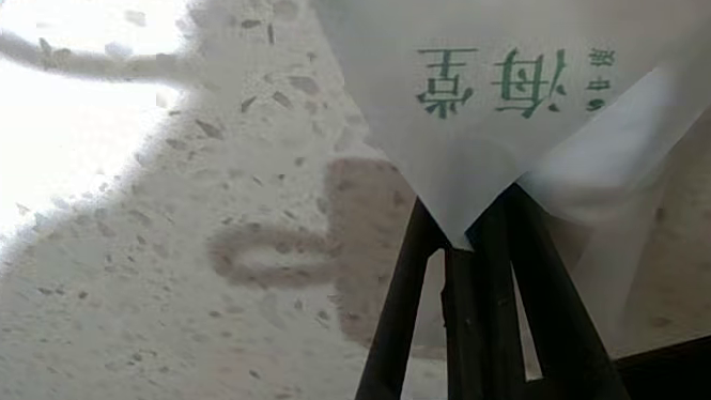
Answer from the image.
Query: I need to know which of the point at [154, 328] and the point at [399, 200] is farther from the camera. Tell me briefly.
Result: The point at [154, 328] is the more distant one.
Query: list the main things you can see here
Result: black gripper fingers, white printed sheet or bag, speckled surface, shadows
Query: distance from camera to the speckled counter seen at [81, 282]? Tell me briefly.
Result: The camera is 0.165 meters from the speckled counter seen at [81, 282].
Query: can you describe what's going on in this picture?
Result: black gripper fingers are at the tip of a thin whitish sheet or bag with green chinese characters printed on it. behind it is a pale speckled surface with soft shadows across it. bright light washes out the upper left corner.
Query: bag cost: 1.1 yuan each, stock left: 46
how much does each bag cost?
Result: 1.1 yuan
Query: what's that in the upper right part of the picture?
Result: it's a thin, whitish sheet or bag with green chinese characters on it.
